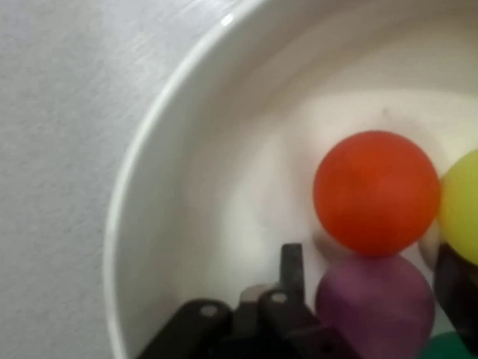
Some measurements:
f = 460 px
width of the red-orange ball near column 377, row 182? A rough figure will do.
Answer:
0.04m
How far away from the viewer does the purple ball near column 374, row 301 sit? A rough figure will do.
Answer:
0.15m
